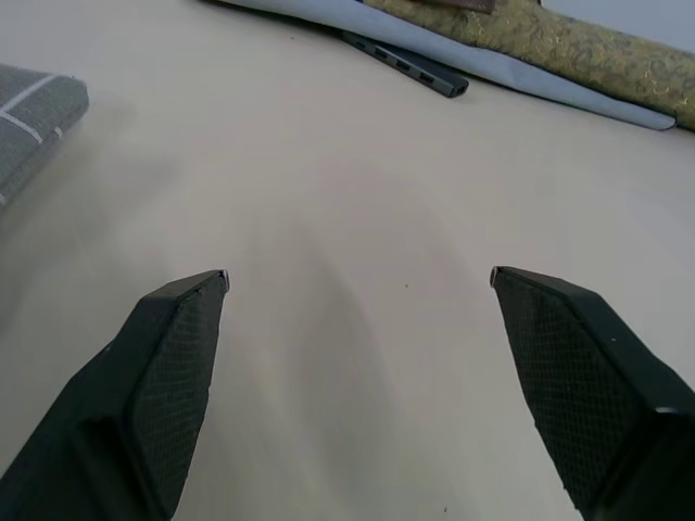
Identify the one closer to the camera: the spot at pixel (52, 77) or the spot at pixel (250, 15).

Depth-wise, of the spot at pixel (52, 77) and the spot at pixel (250, 15), the nearer is the spot at pixel (52, 77).

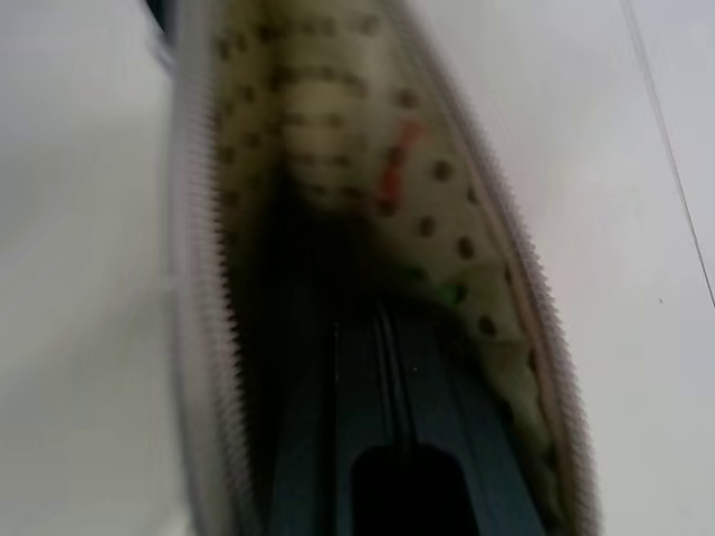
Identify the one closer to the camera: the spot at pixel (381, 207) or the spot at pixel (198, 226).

Depth-wise, of the spot at pixel (381, 207) and the spot at pixel (198, 226), the nearer is the spot at pixel (198, 226).

